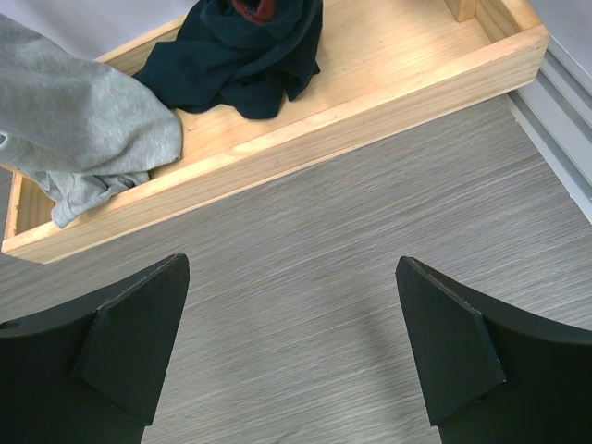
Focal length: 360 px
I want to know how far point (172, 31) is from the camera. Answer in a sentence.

The distance between the lens and point (172, 31) is 0.436 meters.

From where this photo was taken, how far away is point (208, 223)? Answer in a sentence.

In camera coordinates, point (208, 223) has a depth of 0.384 meters.

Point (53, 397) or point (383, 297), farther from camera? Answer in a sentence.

Given point (53, 397) and point (383, 297), the farther one from the lens is point (383, 297).

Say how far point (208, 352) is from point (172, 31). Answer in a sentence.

From point (208, 352) to point (172, 31) it is 0.373 meters.

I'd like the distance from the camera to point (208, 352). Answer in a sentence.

From where the picture was taken, point (208, 352) is about 0.334 meters away.

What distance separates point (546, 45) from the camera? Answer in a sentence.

Relative to the camera, point (546, 45) sits at a depth of 0.291 meters.

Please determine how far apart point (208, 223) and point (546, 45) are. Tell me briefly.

Straight-line distance, point (208, 223) to point (546, 45): 0.343 meters.

